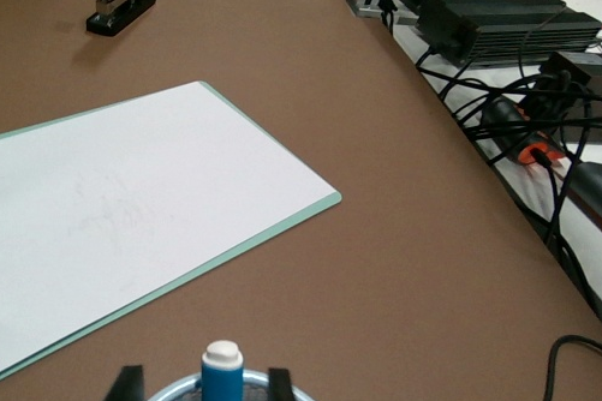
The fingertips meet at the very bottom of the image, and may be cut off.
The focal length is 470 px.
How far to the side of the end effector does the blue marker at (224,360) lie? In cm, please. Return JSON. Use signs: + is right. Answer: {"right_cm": 0.6}
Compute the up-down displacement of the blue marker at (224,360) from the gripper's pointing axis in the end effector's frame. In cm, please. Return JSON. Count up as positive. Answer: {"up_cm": 1.3}
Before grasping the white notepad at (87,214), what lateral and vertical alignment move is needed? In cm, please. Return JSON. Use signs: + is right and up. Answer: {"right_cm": -10.4, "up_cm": 4.5}
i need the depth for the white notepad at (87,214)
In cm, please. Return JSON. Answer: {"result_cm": 35.8}
